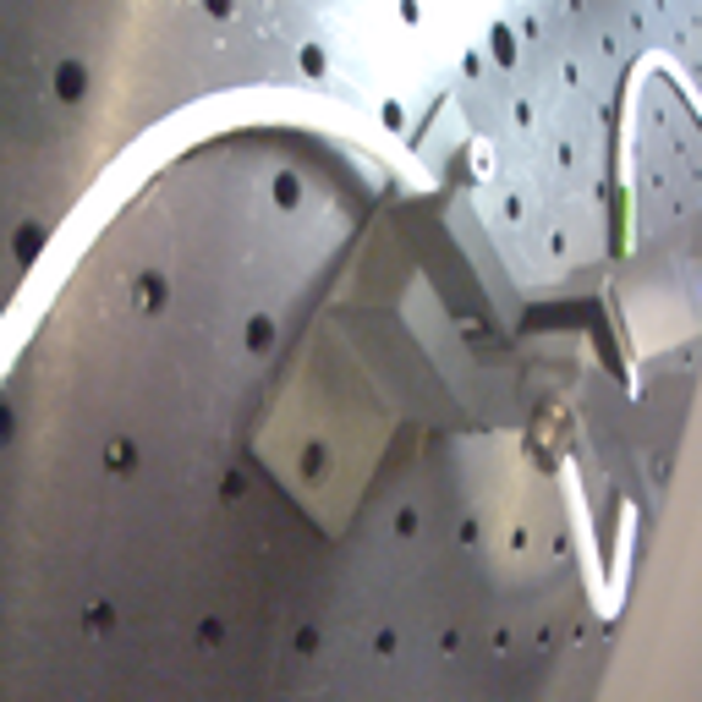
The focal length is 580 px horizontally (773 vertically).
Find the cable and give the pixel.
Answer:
(622,167)

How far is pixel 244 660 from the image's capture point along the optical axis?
0.12 meters

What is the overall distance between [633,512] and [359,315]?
15.1cm

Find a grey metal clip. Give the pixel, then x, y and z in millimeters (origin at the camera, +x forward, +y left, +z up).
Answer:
[386, 370], at (124, -7, -2)

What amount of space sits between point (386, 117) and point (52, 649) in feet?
0.40

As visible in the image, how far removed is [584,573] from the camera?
0.18 m

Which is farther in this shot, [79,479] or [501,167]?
[501,167]

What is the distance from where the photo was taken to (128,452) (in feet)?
0.35

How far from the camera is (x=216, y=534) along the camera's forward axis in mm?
114

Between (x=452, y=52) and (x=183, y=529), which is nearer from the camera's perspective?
(x=183, y=529)

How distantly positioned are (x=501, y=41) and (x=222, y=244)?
0.11 metres

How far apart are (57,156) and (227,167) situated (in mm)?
34

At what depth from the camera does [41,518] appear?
93mm

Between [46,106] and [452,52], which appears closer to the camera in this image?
[46,106]

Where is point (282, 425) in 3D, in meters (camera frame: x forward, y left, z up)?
(0.118, 0.015, -0.011)

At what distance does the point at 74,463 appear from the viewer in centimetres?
9.6

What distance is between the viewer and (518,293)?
12.8cm

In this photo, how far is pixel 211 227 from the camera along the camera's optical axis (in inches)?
4.38

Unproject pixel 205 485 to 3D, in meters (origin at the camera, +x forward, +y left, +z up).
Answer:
(0.112, 0.030, -0.020)
